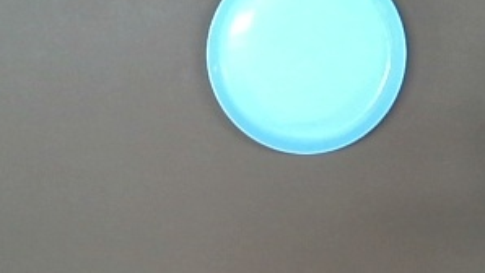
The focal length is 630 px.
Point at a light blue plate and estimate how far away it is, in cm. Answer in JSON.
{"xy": [306, 39], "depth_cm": 59.5}
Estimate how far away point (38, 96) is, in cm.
62.1
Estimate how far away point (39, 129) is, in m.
0.626
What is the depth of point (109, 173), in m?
0.631
